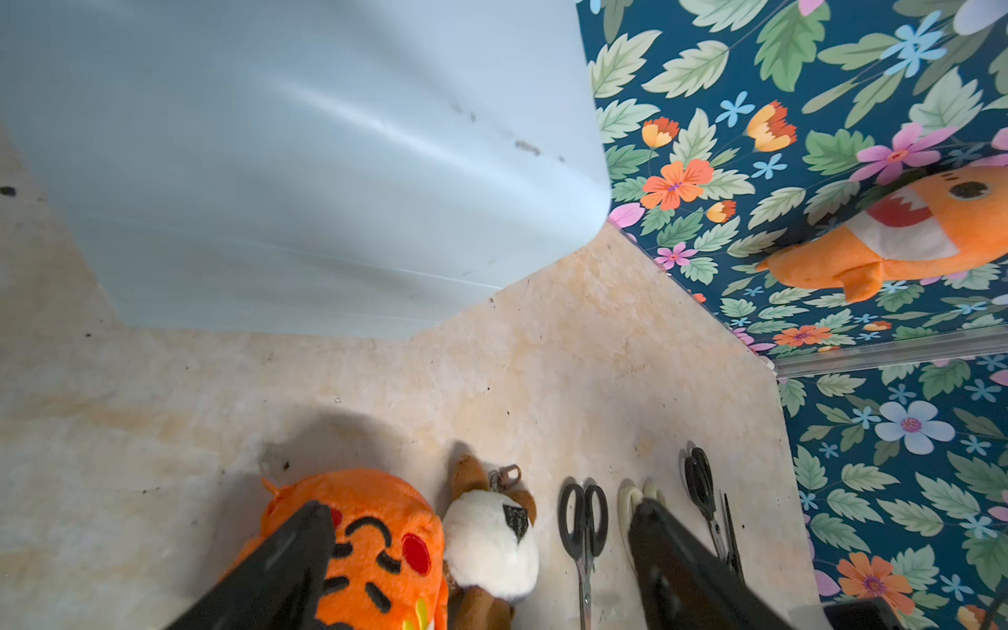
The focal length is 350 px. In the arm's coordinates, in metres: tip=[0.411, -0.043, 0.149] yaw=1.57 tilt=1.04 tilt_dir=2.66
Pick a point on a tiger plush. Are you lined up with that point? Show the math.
Tiger plush: pixel (377, 539)
Going straight down, the gripper lands at: (371, 501)
Gap right in the image ≈ 0.003 m
Gap up in the image ≈ -0.014 m
Image right, in the arm's axes = (cos(yaw), sin(yaw)) = (cos(1.57), sin(1.57)) = (0.001, 1.000)
Image up, in the arm's axes = (-sin(yaw), cos(yaw)) = (-1.000, 0.001)
Move = gap right * image right + gap up * image up = 0.003 * (0.001, 1.000) + (-0.014) * (-1.000, 0.001) = (0.014, 0.003) m
Goal = tip + move = (0.411, -0.043) + (0.014, 0.003) = (0.425, -0.040) m
Distance to move = sqrt(0.014^2 + 0.003^2) = 0.014 m
Lined up (within 0.02 m)? 0.014 < 0.02, so yes
